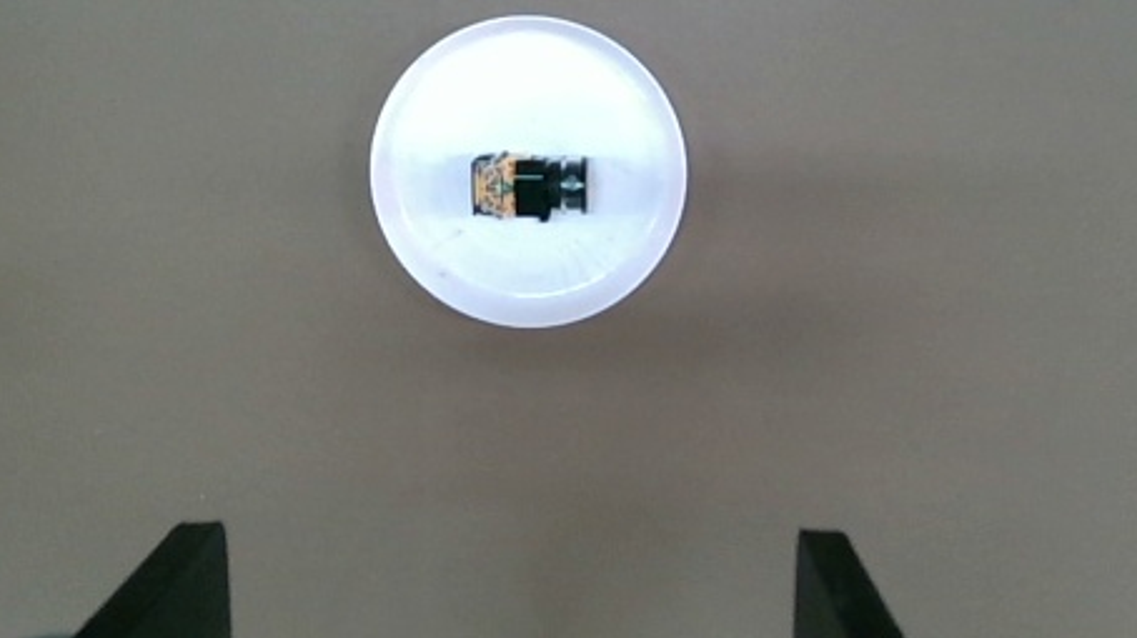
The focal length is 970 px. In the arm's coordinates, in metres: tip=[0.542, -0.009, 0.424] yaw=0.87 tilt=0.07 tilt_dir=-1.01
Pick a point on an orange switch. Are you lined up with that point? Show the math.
Orange switch: at (534, 188)
Going straight down, the gripper lands at: (572, 180)
Error right in the image ≈ -0.022 m
Error up in the image ≈ -0.004 m
Image right, in the arm's axes = (cos(yaw), sin(yaw)) = (cos(0.87), sin(0.87)) = (0.645, 0.764)
Image up, in the arm's axes = (-sin(yaw), cos(yaw)) = (-0.764, 0.645)
Move = error right × image right + error up × image up = -0.022 × (0.645, 0.764) + (-0.004) × (-0.764, 0.645) = (-0.011, -0.019) m
New position = tip + move = (0.542, -0.009) + (-0.011, -0.019) = (0.531, -0.028) m
Length of the move = √((-0.011)² + (-0.019)²) = 0.022 m
Lined up (within 0.02 m)? 0.022 ≥ 0.02, so no
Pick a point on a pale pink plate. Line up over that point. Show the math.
Pale pink plate: at (437, 256)
Going straight down, the gripper lands at: (572, 180)
Error right in the image ≈ -0.084 m
Error up in the image ≈ -0.050 m
Image right, in the arm's axes = (cos(yaw), sin(yaw)) = (cos(0.87), sin(0.87)) = (0.645, 0.764)
Image up, in the arm's axes = (-sin(yaw), cos(yaw)) = (-0.764, 0.645)
Move = error right × image right + error up × image up = -0.084 × (0.645, 0.764) + (-0.050) × (-0.764, 0.645) = (-0.016, -0.096) m
New position = tip + move = (0.542, -0.009) + (-0.016, -0.096) = (0.526, -0.105) m
Length of the move = √((-0.016)² + (-0.096)²) = 0.097 m
Lined up already (within 0.02 m)? 0.097 ≥ 0.02, so no
